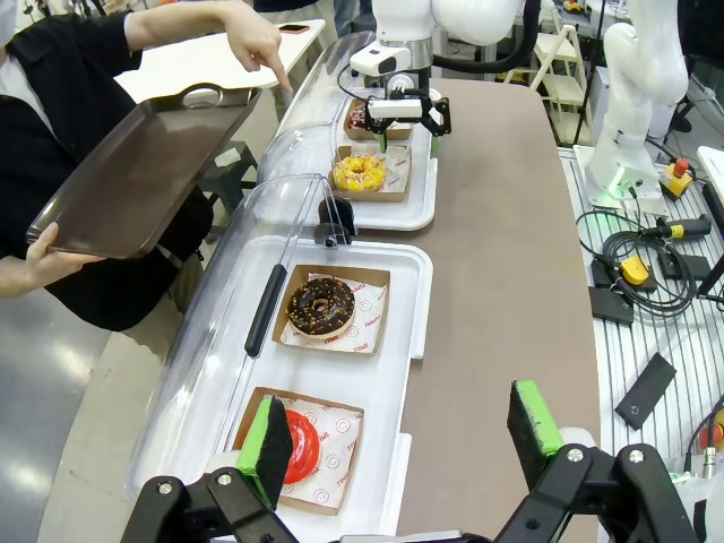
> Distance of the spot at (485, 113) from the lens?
0.85 meters
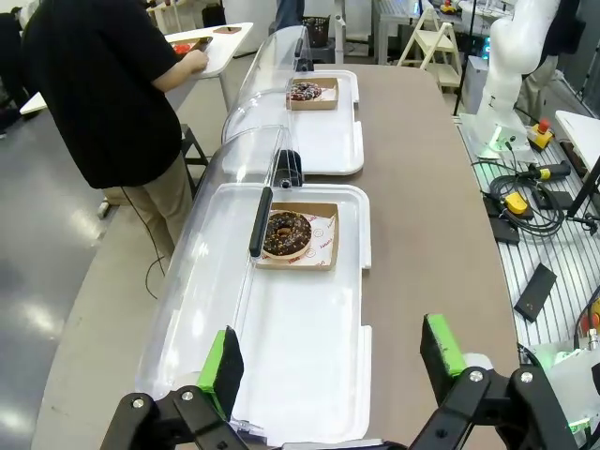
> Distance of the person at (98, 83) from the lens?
0.60 meters
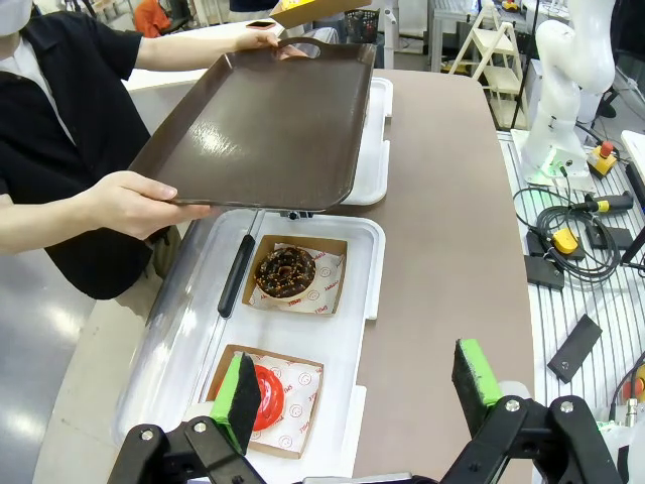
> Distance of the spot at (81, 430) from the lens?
1.23 meters
